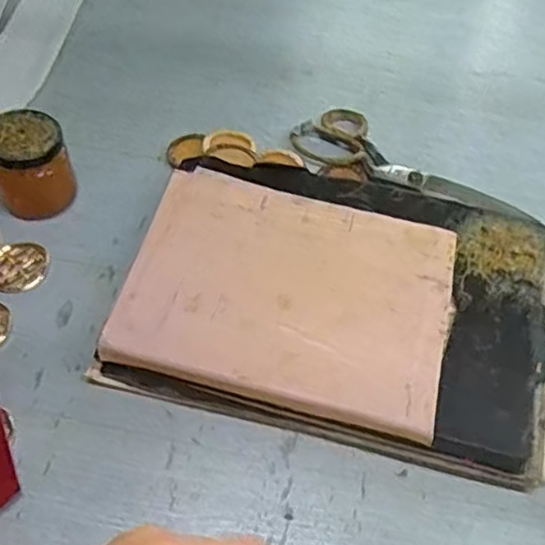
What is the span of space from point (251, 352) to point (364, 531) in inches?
5.22

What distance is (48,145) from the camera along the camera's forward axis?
0.49 meters

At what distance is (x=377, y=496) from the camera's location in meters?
0.40

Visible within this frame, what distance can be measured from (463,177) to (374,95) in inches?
5.29

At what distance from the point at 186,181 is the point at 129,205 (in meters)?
0.07

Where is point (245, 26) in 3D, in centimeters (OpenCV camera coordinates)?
(-2.9, -26.4, 70.4)

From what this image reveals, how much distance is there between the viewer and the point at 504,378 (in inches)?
16.12

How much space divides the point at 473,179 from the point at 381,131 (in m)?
0.10

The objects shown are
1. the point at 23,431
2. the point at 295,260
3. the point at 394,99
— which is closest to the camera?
the point at 23,431

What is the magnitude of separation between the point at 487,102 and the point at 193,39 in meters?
0.31

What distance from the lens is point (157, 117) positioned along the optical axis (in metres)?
0.61

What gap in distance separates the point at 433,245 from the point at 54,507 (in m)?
0.31

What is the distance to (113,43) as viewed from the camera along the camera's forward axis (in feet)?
2.15

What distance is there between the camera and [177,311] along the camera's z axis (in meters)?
0.43

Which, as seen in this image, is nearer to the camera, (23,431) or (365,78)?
(23,431)

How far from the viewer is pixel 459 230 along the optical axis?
483 millimetres

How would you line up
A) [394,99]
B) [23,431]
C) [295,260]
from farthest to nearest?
[394,99] → [295,260] → [23,431]

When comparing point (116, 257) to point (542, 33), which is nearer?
point (116, 257)

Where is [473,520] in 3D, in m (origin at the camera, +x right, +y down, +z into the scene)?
(0.127, 0.157, 0.392)

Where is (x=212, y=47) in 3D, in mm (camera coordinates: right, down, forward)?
(-61, -230, 668)

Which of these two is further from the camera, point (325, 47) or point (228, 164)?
point (325, 47)

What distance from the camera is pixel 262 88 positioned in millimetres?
640

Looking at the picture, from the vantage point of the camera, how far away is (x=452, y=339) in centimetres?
42.5
